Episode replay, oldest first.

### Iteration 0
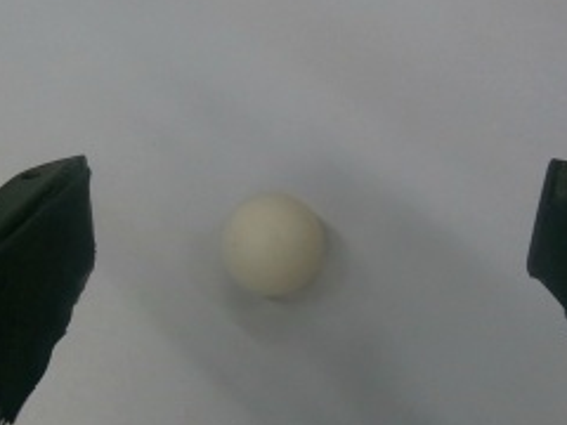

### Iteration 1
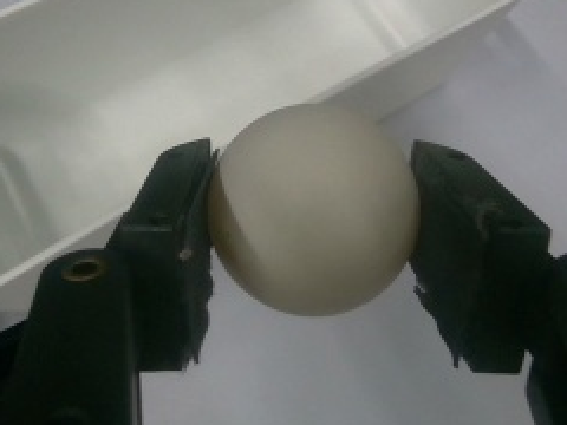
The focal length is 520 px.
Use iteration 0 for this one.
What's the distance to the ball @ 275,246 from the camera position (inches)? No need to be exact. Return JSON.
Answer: {"value_in": 7}
